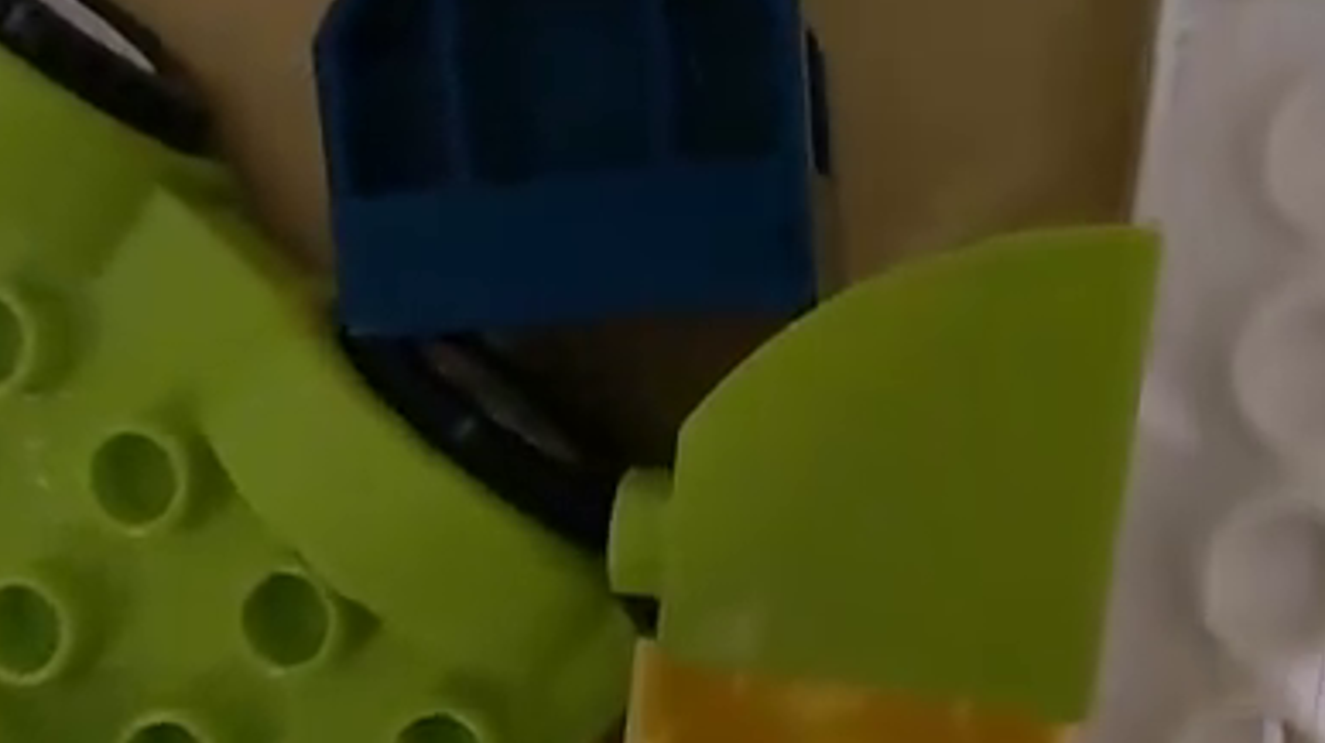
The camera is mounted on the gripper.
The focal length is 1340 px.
Q1. Is the quarter-round broader than 5 cm? Reply YES or NO.
A1. NO.

Q2. I need the quarter-round at the beam. Do I move it left or right in the picture?
A2. Right.

